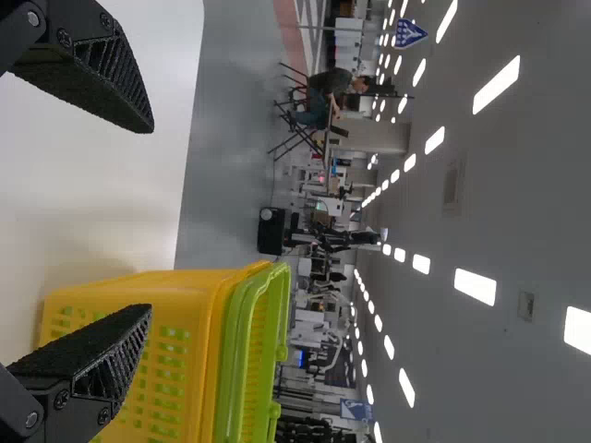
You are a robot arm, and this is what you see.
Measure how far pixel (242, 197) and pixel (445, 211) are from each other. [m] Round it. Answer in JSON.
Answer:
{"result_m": 3.3}
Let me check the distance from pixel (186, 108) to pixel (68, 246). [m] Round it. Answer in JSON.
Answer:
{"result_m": 0.3}
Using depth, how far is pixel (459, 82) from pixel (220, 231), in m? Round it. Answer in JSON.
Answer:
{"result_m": 4.5}
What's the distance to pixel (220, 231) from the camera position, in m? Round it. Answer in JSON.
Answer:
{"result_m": 3.1}
